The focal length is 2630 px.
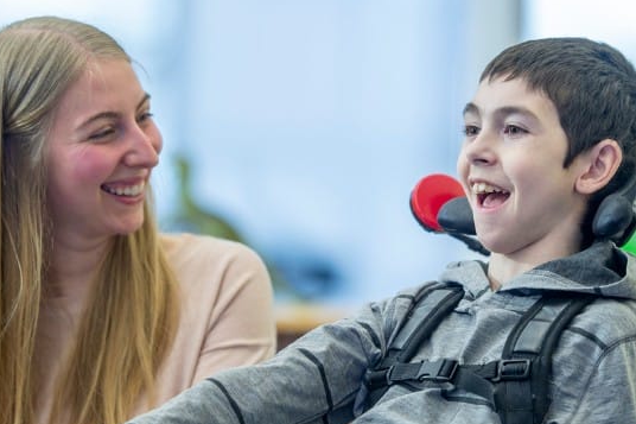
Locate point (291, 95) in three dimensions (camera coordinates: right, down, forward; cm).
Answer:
(-6, -28, 634)

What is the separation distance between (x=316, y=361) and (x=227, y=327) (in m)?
0.52

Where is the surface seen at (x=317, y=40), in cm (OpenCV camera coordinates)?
(0, -41, 636)

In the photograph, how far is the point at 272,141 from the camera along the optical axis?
6.32 metres

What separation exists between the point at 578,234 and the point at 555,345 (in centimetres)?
25

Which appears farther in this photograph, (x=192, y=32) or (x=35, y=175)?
(x=192, y=32)

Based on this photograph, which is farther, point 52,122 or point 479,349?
point 52,122

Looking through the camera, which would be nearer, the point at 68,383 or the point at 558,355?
the point at 558,355

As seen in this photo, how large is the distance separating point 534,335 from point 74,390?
0.88 m

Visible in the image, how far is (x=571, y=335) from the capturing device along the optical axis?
261 cm

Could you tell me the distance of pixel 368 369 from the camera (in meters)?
2.92

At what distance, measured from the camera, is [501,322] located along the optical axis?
2.73m

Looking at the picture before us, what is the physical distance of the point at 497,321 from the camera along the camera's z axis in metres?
2.74

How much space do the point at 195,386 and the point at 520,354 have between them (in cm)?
39

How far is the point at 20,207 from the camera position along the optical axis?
3.29 meters

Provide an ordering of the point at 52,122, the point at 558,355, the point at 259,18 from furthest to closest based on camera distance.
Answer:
the point at 259,18, the point at 52,122, the point at 558,355

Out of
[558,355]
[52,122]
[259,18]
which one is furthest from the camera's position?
[259,18]

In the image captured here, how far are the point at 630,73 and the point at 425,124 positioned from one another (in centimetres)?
349

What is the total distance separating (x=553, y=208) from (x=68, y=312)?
86 cm

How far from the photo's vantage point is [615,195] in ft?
9.02

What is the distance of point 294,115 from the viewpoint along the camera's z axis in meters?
6.34

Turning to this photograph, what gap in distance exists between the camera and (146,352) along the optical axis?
332 centimetres

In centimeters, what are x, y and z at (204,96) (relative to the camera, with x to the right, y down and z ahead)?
(-27, -28, 634)
